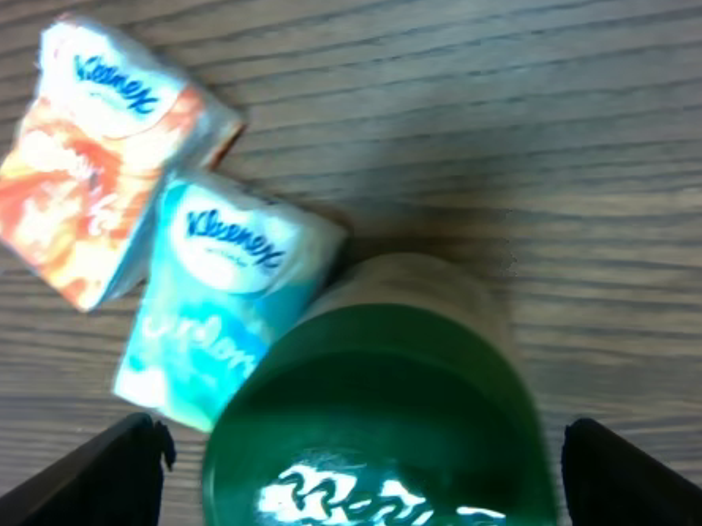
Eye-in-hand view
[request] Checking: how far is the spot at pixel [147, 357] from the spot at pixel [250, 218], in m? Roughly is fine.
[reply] approx. 0.05 metres
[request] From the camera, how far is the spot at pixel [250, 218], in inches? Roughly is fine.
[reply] approx. 6 inches
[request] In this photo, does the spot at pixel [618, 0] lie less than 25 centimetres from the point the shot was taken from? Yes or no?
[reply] yes
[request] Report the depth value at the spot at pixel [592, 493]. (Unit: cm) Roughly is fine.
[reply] approx. 8 centimetres
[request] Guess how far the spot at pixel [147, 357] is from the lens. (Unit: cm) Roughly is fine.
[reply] approx. 16 centimetres
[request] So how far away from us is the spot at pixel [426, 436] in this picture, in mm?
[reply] approx. 85 millimetres
